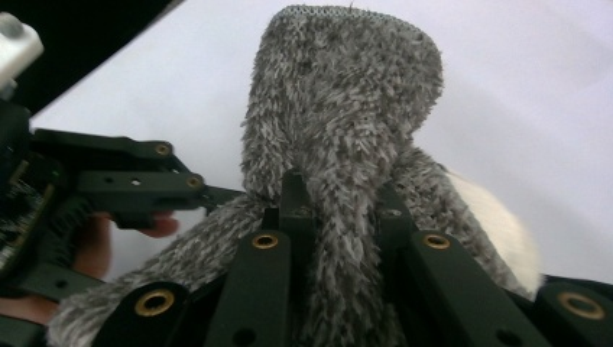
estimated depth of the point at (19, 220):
12.1 cm.
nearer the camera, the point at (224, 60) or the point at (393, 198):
The point at (393, 198).
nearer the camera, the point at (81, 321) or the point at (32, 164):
The point at (81, 321).
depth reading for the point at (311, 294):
7.6 cm.
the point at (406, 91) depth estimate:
10.6 cm.
